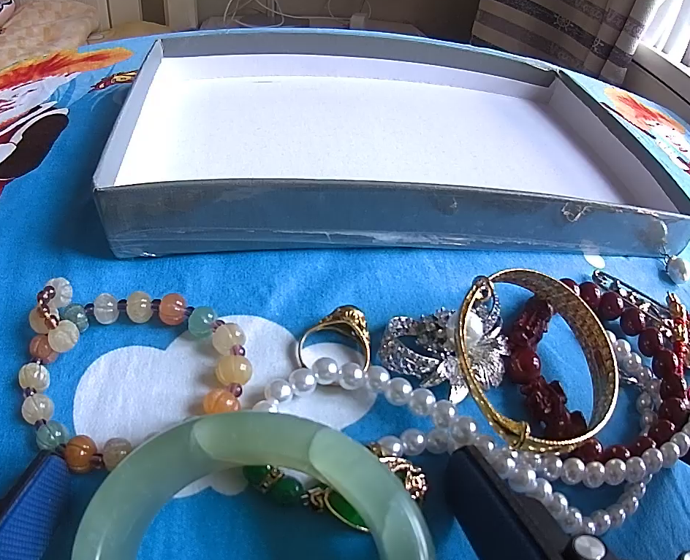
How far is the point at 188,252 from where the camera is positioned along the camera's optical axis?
151 millimetres

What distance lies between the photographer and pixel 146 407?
114 mm

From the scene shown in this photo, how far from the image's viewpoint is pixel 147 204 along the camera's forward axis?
131 mm

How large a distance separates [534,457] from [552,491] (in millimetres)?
15

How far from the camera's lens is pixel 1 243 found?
14.7 centimetres

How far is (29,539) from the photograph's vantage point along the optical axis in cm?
6.7

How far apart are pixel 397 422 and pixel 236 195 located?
8.4cm

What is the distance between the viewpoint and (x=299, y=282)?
0.153 metres

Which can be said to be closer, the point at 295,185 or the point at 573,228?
the point at 295,185

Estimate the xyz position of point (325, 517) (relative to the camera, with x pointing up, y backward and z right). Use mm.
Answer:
(-59, -102, -3)

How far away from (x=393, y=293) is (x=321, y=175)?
6.9 centimetres

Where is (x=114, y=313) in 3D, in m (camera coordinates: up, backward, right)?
(-0.010, -0.128, -0.072)

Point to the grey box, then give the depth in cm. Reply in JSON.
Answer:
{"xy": [376, 214], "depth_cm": 15.3}

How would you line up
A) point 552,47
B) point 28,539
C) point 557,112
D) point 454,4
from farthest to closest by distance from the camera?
point 454,4 > point 552,47 > point 557,112 > point 28,539

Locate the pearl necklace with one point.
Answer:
[471, 426]

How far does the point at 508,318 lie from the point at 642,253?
11.3 cm

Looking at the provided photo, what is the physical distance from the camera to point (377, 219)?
155 mm

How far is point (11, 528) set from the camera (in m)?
0.061

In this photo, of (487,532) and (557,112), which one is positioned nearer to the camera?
(487,532)

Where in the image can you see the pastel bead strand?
(112, 361)
